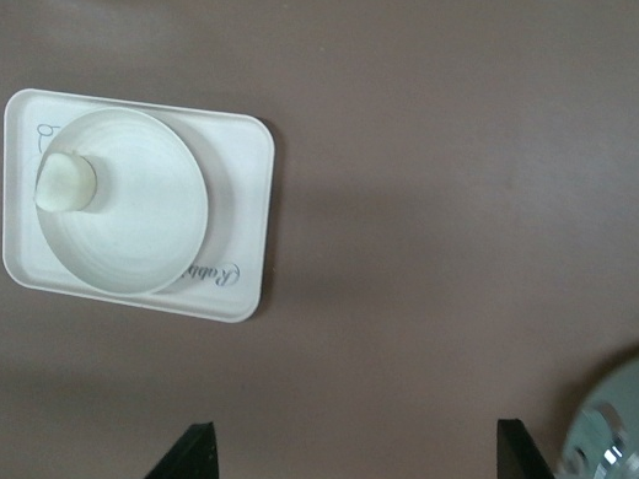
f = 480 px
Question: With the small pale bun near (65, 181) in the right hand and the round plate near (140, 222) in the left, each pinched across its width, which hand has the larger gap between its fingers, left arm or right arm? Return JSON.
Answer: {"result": "left arm"}

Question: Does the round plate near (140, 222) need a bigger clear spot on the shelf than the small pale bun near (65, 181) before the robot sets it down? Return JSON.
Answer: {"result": "yes"}

